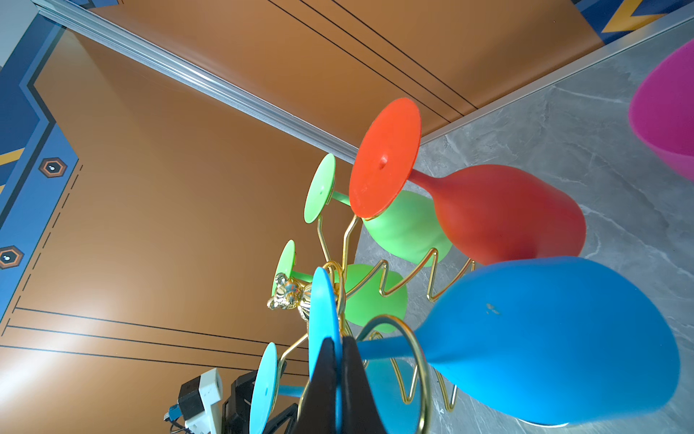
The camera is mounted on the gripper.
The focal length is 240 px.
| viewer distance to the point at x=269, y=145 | 77.4 cm |
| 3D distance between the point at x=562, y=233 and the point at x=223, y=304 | 74.1 cm |
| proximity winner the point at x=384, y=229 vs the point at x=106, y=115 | The point at x=384, y=229 |
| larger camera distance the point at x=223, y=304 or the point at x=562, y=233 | The point at x=223, y=304 |
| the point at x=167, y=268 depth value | 63.7 cm |
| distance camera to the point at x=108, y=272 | 58.8 cm |
